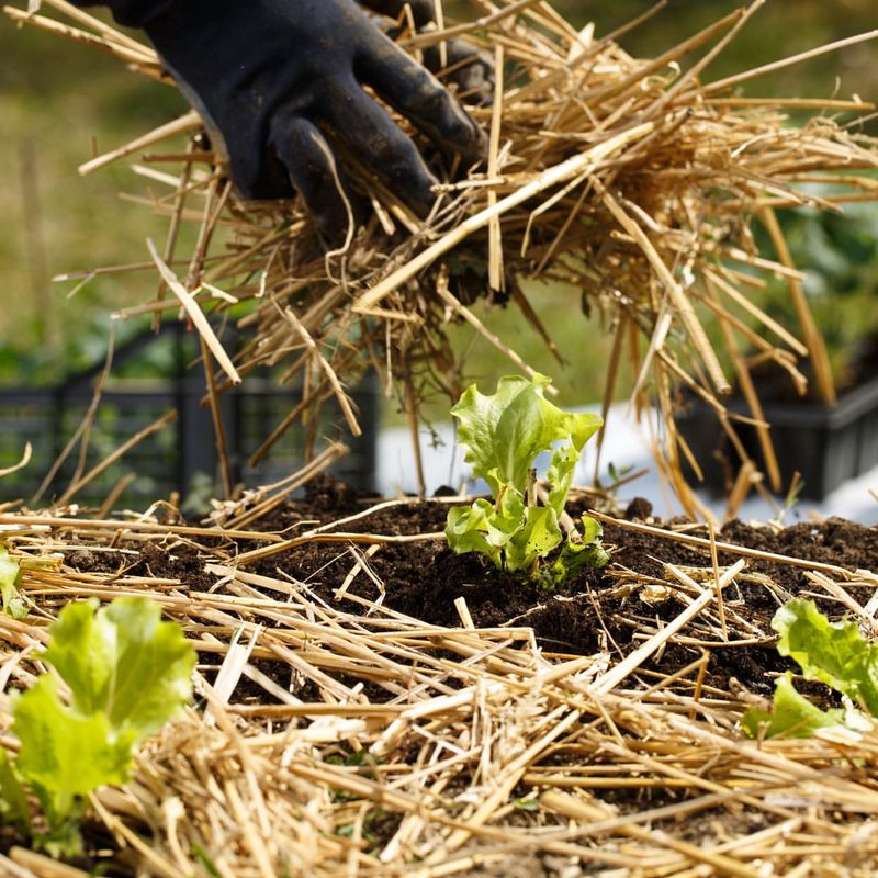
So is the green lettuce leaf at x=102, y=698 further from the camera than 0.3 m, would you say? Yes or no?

Yes

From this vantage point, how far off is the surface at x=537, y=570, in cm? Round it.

81

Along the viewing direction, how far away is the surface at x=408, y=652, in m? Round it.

0.73

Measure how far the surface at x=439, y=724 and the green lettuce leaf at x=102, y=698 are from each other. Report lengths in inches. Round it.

6

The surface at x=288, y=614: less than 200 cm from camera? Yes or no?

Yes

